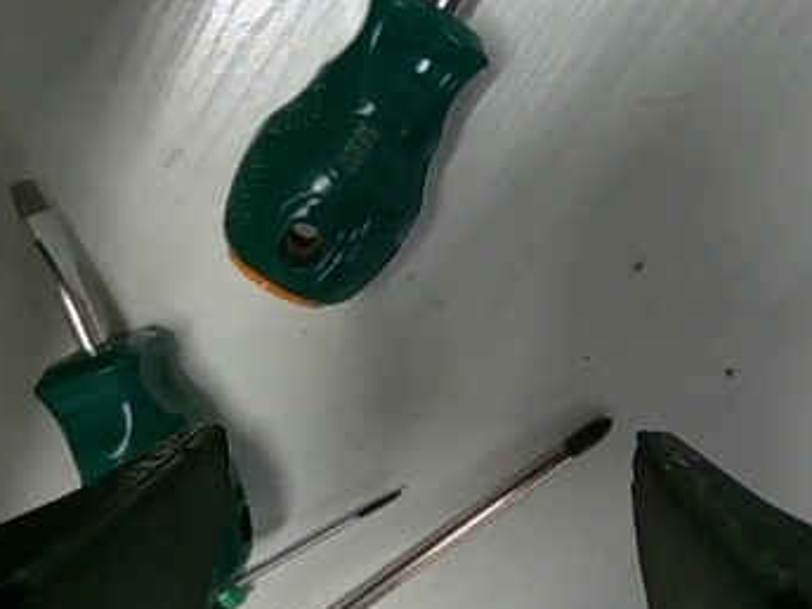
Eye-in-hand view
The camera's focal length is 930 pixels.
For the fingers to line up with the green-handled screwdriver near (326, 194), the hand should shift 1.8 centimetres left.
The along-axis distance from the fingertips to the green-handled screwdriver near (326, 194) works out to 4.2 centimetres.
